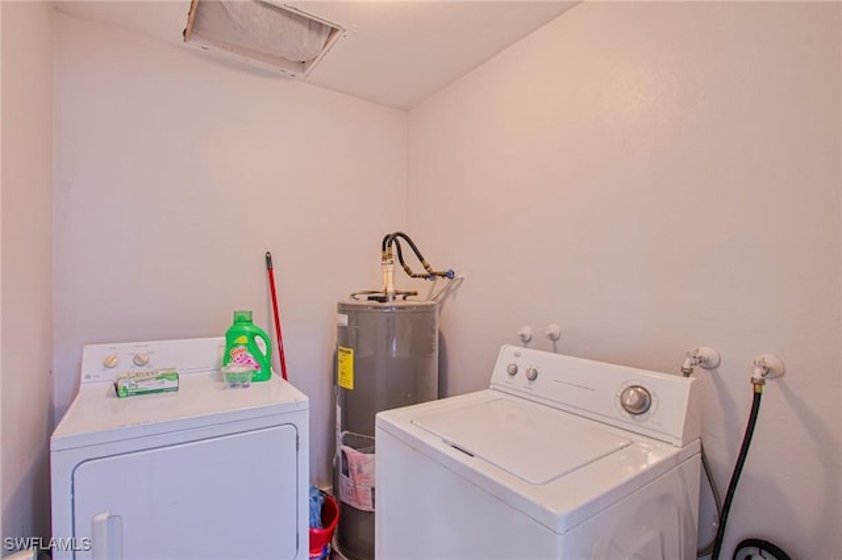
The green detergent bottle lies at roughly 5.8 feet from the camera.
In this photo, of the spot at pixel (584, 42) and the washer lid at (522, 438), the more distant one is the spot at pixel (584, 42).
The camera sees the red broom handle at a depth of 6.6 feet.
The camera is separated from the spot at pixel (661, 347) by 4.6 feet.
The 3D distance between the washer lid at (522, 438) and the spot at pixel (361, 108) comes to 5.7 feet.
Looking through the camera, the spot at pixel (361, 108) is about 7.6 feet away.
